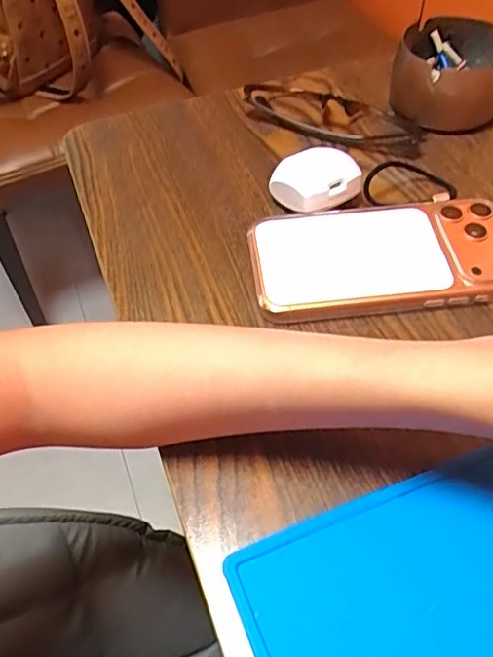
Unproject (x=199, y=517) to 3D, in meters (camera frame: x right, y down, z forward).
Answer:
(-0.022, 0.089, 0.280)

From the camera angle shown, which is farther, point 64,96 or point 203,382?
point 64,96

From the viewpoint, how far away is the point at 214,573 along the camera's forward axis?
26.3 cm

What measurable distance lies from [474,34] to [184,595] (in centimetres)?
51.6

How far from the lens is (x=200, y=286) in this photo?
36.8 cm

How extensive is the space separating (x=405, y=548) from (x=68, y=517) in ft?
0.989

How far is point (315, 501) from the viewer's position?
0.928 ft

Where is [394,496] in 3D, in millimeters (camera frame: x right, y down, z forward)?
(70, 80, 280)

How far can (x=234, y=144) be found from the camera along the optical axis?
0.456 m

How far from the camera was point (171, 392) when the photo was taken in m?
0.259

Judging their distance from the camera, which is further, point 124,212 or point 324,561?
point 124,212

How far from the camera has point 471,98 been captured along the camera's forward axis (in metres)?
0.444

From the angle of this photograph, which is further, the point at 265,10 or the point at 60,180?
the point at 265,10

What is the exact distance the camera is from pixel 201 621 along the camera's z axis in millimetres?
506

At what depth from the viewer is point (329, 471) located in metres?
0.291

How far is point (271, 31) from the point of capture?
4.216 ft

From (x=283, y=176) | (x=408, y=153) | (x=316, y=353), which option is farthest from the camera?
(x=408, y=153)

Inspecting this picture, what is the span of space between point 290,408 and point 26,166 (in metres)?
0.885

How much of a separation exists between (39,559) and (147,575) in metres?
0.089

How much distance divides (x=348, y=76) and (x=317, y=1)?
0.992m

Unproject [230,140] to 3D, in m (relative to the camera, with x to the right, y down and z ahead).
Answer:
(-0.012, -0.145, 0.458)

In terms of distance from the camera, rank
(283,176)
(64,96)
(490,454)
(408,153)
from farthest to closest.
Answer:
(64,96) → (408,153) → (283,176) → (490,454)

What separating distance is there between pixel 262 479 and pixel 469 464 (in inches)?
3.98
